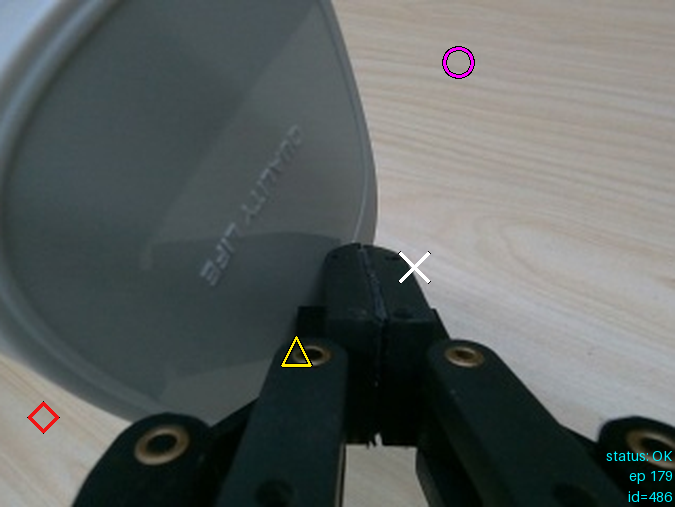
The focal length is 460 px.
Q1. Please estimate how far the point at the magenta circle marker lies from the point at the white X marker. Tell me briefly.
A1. About 0.158 meters.

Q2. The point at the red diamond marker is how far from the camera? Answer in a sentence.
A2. The point at the red diamond marker sits about 0.218 meters away.

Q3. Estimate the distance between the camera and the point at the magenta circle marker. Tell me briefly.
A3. Depth: 0.303 meters.

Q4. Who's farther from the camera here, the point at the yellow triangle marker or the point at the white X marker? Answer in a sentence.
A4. The more distant is the point at the white X marker.

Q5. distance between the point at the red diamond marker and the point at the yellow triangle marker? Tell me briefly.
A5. roughly 0.209 meters

